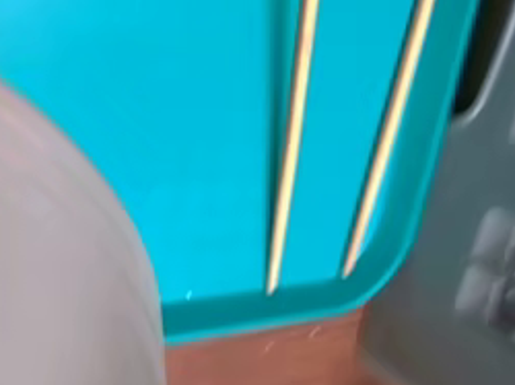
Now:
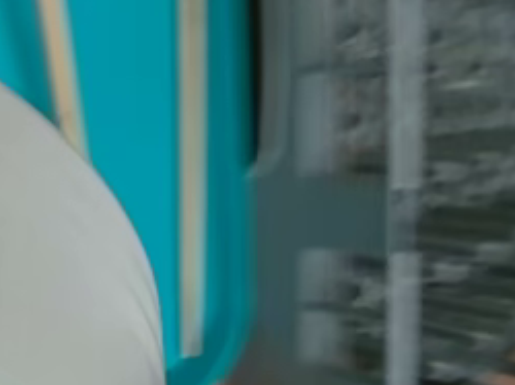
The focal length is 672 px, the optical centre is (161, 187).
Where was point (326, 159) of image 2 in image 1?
out of view
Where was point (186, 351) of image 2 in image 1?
[346, 268]
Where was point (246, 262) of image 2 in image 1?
[425, 204]
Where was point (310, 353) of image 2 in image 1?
[463, 303]
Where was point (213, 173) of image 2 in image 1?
[418, 115]
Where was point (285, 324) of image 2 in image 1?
[446, 270]
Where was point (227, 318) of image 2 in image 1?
[391, 249]
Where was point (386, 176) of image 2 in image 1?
out of view
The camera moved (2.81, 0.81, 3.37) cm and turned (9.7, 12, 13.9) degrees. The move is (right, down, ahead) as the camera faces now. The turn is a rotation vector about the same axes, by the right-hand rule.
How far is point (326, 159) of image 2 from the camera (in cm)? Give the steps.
Match in image 1: out of view, so can't triangulate
Depth: about 32.0 cm
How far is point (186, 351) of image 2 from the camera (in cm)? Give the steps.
Match in image 1: (346, 268)
Lens distortion: small
Without the rotation = (346, 268) rotated by (-9.7, -12, -13.9) degrees = (233, 351)
Shift in x = 233 - 186 = 47 px
Pixels from centre = 233 - 161 = 72 px
Depth = (focal length * move right - pixels from centre * move ahead) / shift = (672 * 2.81 - 72 * 3.37) / 47 = (1888.32 - 242.64) / 47 = 1645.68 / 47 = 35.0 cm
